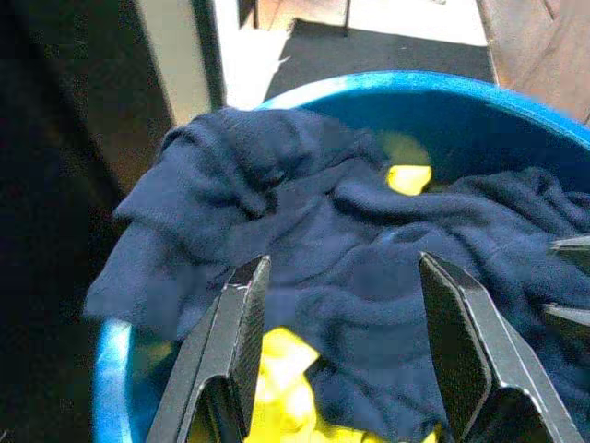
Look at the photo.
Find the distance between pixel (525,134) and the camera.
23.8 cm, roughly.
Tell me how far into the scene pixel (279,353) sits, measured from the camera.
Looks like 19.9 cm.
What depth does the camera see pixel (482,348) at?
It's roughly 7.2 cm from the lens.
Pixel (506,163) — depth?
Roughly 25.3 cm.
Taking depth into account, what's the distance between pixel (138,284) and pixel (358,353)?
About 11.2 cm, straight-line.
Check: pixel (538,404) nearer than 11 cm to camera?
Yep
